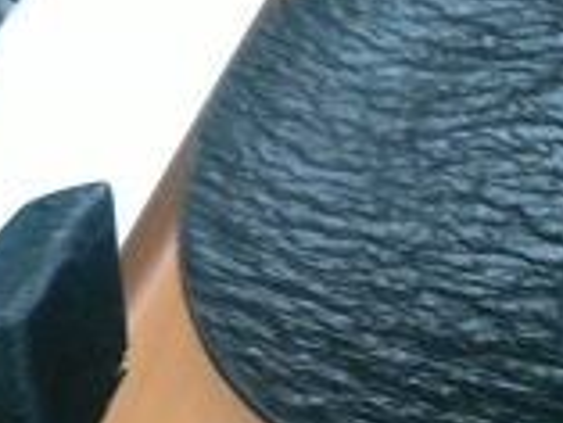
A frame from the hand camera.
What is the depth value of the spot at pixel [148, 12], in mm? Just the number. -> 377
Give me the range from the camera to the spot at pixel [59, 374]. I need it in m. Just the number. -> 0.085
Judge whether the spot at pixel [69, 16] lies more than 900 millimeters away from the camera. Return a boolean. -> False
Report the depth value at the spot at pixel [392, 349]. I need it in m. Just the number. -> 0.161
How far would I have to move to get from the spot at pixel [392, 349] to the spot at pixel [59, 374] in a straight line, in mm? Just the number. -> 91
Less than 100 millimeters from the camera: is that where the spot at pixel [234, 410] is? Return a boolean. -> False
